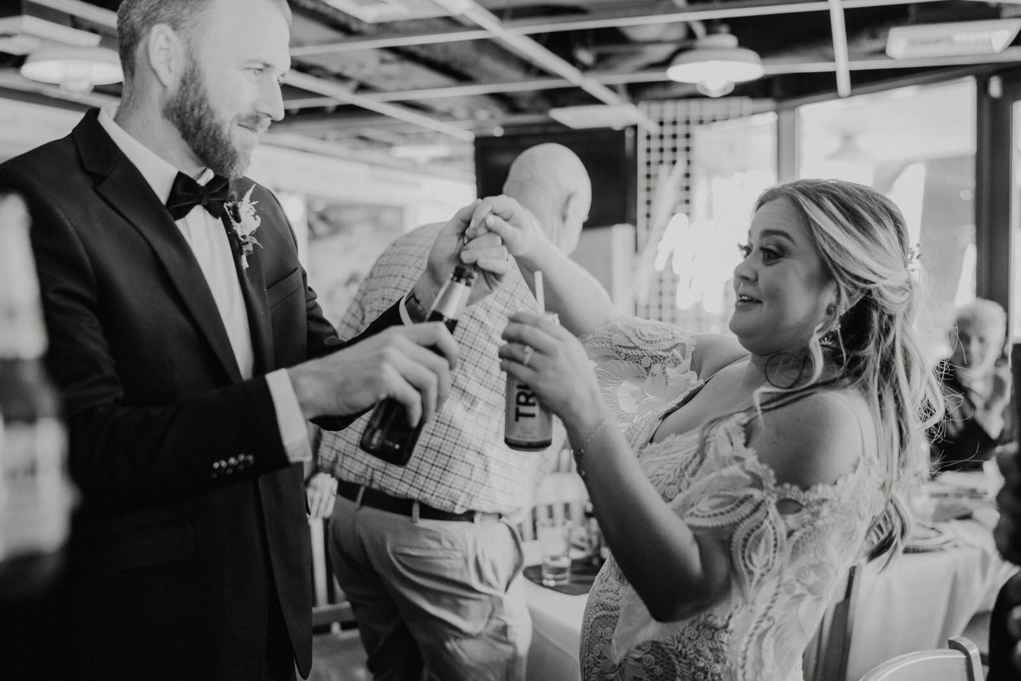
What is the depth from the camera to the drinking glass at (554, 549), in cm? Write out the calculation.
Opposite edges: (554, 519), (554, 587)
True span across the line of sight ≈ 21.5 cm
Span in pixels = 587 − 519 = 68 px
Focal length ≈ 860 px
Distance from the camera = focal length × true span / span in pixels = 860 × 21.5 / 68 = 271.9 cm
